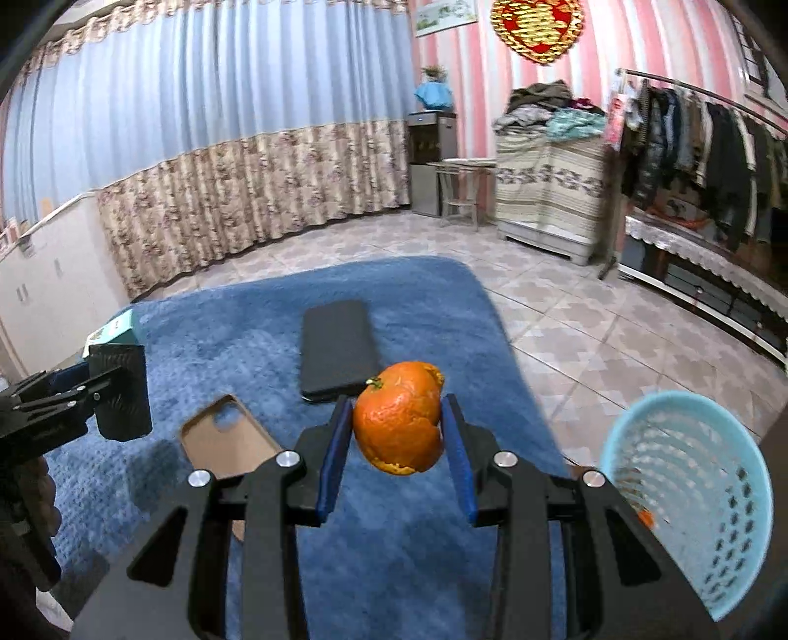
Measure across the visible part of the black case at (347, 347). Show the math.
Physical span ≈ 7.5 cm
Endpoints: (301, 359), (374, 341)
Span in pixels = √((374 − 301)² + (359 − 341)²) = 75 px
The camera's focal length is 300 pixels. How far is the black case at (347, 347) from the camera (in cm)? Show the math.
Distance = focal length × physical span ÷ span in pixels = 300 × 7.5 ÷ 75 = 30.0 cm
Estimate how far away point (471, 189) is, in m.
2.361
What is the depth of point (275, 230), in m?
2.330
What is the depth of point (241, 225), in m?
2.083
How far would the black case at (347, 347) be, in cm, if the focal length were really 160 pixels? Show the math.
Distance = focal length × physical span ÷ span in pixels = 160 × 7.5 ÷ 75 = 16.0 cm
